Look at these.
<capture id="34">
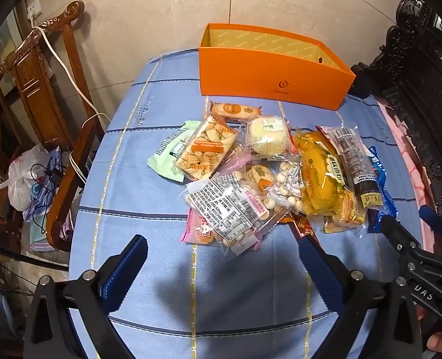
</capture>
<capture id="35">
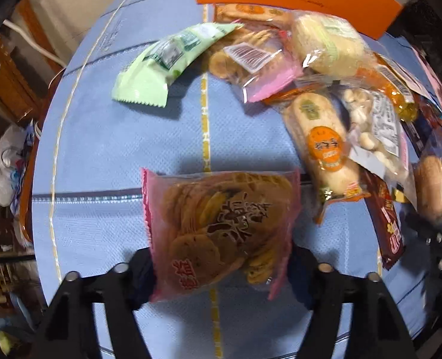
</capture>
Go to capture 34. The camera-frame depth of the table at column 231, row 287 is 20.3 centimetres.
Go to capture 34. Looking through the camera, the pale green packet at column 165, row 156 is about 25.4 centimetres away.
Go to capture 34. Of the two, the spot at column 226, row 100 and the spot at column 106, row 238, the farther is the spot at column 226, row 100.
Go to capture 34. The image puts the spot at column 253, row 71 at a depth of 30.6 centimetres.
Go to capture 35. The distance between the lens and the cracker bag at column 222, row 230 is 8.5 centimetres.
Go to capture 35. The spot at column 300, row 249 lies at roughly 8.8 centimetres from the camera.
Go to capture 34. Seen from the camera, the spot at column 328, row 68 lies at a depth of 26.9 centimetres.
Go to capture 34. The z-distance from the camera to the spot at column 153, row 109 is 34.4 centimetres.
